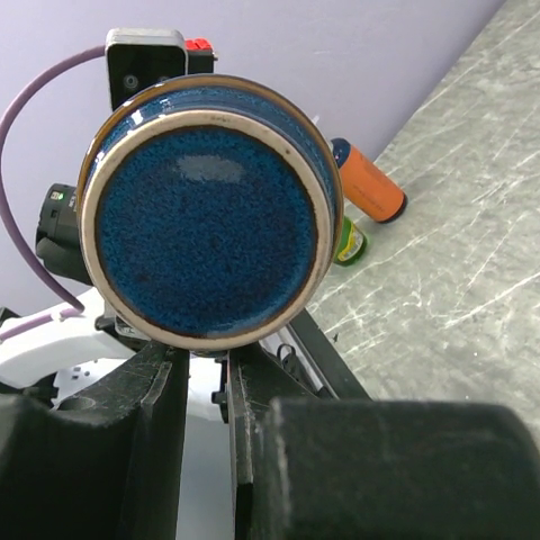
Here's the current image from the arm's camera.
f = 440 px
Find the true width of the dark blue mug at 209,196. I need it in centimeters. 5.6
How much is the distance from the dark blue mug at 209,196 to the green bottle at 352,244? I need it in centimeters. 56.4
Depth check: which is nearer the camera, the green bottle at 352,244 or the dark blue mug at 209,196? dark blue mug
